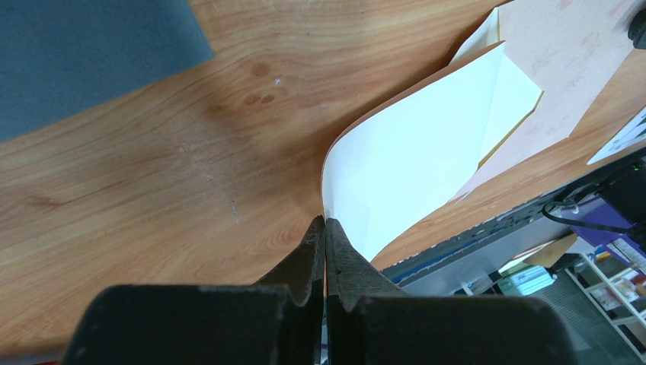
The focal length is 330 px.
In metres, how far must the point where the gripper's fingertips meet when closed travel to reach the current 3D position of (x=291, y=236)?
0.05

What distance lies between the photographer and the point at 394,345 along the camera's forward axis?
0.03 m

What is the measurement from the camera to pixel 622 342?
3521 millimetres

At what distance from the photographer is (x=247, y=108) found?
106mm

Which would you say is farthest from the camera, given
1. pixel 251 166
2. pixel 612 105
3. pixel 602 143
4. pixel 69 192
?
pixel 602 143

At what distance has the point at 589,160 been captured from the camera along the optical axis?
1.162 feet

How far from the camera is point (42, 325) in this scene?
0.15 meters

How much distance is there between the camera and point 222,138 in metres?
0.11

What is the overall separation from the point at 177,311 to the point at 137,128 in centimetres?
8.0

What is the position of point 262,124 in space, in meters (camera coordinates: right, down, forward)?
(-0.023, -0.021, 0.114)

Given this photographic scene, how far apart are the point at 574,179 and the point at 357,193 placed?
14.69 inches

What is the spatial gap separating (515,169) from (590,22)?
0.14 m

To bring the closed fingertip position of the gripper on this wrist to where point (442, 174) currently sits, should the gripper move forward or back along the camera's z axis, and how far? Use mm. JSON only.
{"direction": "forward", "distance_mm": 53}

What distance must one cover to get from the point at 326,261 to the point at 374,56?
0.07m

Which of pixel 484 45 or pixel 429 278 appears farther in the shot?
pixel 429 278

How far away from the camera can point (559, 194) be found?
433 millimetres

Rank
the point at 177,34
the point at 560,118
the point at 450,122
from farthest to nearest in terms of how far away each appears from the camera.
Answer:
the point at 560,118 → the point at 450,122 → the point at 177,34

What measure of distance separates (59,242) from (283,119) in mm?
92

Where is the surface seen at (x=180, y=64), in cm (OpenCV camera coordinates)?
(-3.8, -3.1, 8.4)

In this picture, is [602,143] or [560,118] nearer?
[560,118]

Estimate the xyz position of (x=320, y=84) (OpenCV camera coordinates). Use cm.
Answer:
(-0.3, -3.4, 11.1)

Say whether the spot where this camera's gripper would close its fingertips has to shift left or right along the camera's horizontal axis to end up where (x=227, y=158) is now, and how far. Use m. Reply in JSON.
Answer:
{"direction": "left", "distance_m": 0.036}

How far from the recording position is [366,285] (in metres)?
0.08

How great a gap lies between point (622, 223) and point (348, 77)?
542mm

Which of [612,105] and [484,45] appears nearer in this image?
[484,45]

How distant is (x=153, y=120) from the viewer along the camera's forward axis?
0.311 feet

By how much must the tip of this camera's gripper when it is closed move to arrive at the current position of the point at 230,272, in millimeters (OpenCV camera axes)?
(-57, 35, 47)
